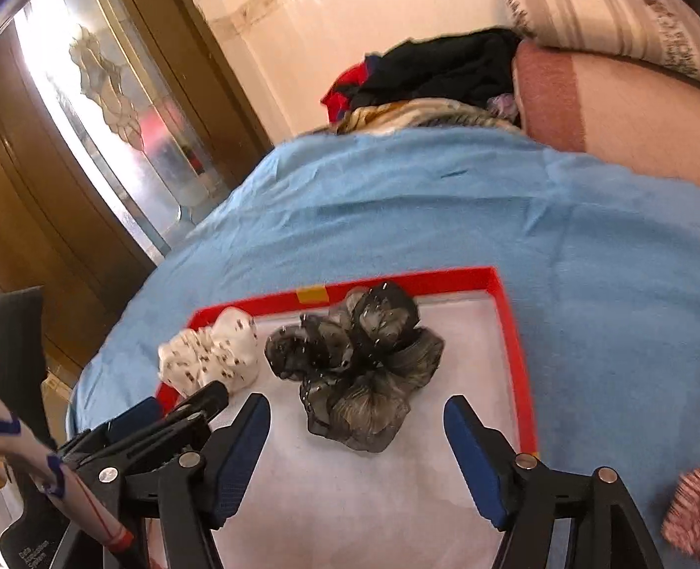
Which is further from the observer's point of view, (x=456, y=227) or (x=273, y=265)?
(x=273, y=265)

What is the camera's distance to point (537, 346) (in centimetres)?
16.4

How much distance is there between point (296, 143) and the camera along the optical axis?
560 millimetres

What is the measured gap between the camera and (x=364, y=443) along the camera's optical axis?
0.140 metres

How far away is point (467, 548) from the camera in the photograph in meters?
0.094

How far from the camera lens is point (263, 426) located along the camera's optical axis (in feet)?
0.328

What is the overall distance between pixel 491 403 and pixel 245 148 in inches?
42.55

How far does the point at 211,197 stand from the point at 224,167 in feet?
0.367

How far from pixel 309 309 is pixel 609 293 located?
235 millimetres

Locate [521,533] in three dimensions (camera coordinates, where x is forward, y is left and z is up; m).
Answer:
(0.041, -0.037, -0.052)

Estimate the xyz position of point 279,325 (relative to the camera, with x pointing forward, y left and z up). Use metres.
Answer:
(0.243, 0.058, -0.033)

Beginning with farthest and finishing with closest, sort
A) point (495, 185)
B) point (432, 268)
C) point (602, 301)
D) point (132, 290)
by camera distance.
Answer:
point (132, 290) > point (495, 185) > point (432, 268) > point (602, 301)

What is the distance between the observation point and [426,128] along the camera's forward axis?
0.452m

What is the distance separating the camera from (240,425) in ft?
0.284

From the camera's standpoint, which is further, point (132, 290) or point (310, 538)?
point (132, 290)

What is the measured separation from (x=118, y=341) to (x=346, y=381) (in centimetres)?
43.0

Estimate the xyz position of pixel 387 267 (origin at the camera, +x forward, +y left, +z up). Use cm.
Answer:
(26.5, -3.2, 1.5)

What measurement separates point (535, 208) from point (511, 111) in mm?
306

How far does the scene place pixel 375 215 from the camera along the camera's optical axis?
331 millimetres

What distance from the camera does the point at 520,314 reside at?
0.185m

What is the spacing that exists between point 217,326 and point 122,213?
0.756m

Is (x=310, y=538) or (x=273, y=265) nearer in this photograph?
(x=310, y=538)

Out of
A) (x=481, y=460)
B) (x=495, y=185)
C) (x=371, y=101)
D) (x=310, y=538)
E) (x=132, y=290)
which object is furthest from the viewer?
(x=132, y=290)
